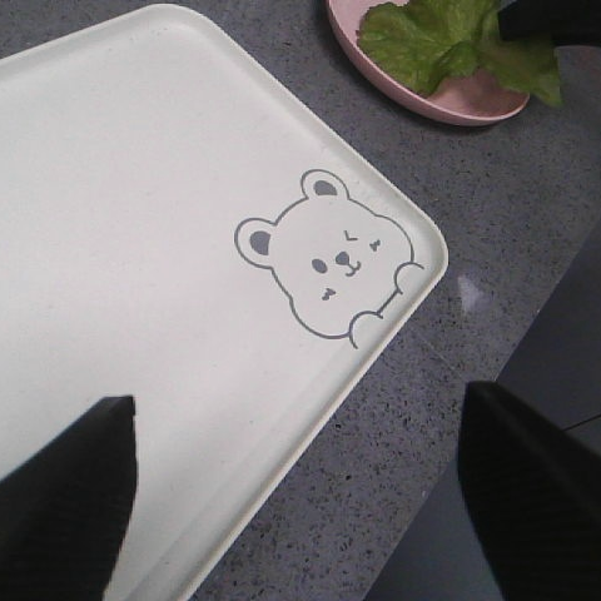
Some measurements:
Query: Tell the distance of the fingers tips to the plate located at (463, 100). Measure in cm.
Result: 44.8 centimeters.
